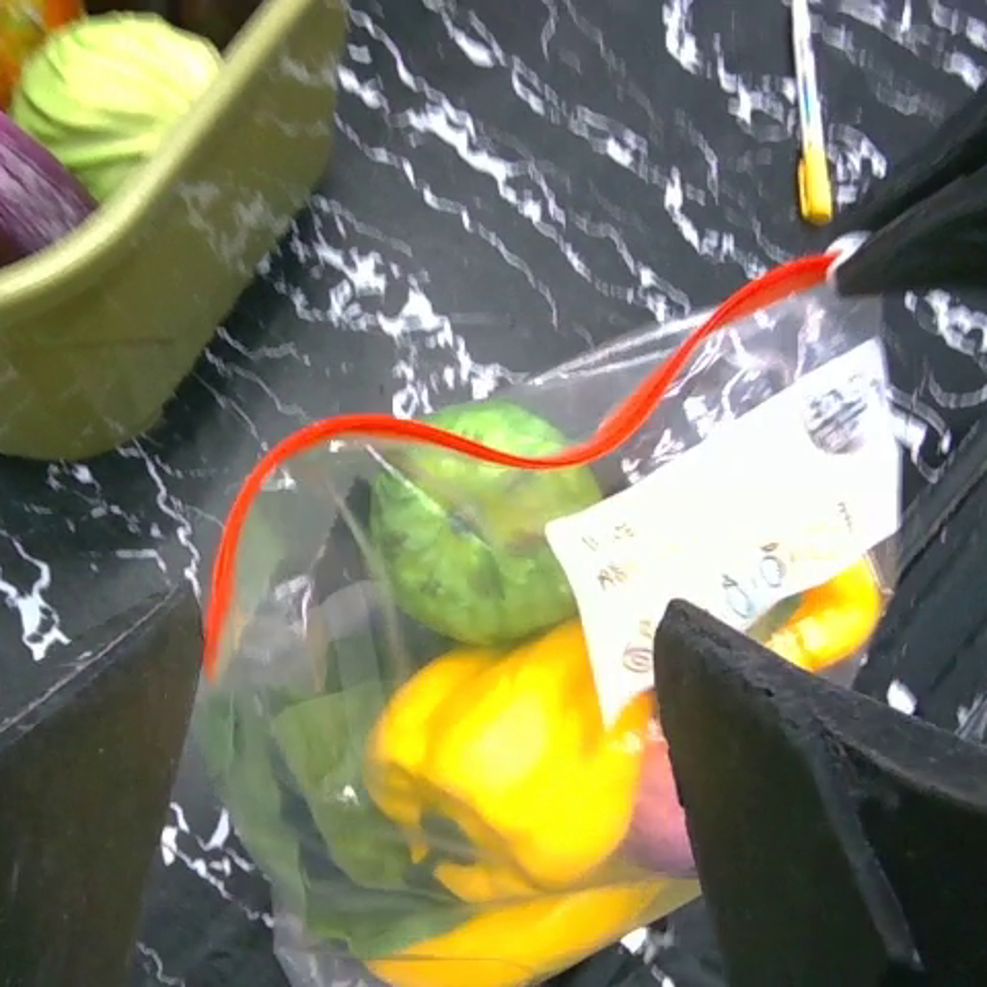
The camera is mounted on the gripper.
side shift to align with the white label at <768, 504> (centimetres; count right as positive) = 9.5
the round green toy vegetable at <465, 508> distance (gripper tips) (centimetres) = 10.7
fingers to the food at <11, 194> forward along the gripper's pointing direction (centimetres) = 19.1
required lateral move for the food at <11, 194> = left
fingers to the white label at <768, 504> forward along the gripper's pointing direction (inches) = 3.1
